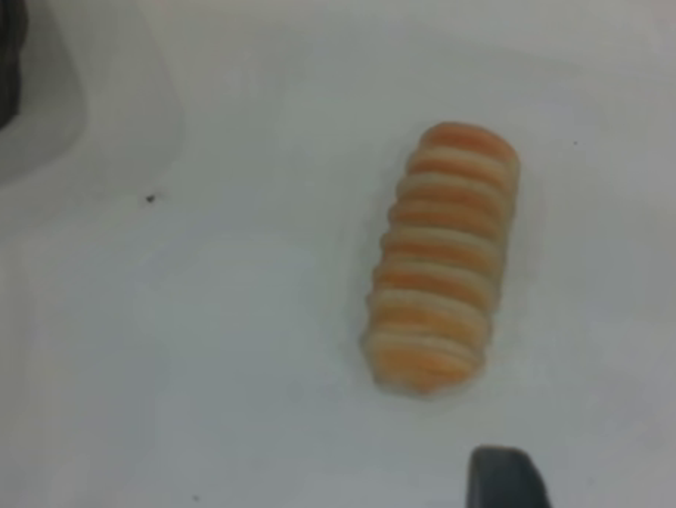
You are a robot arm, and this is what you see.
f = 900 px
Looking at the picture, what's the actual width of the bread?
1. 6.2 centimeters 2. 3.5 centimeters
1.

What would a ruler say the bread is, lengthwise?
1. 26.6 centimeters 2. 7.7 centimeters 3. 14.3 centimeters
3.

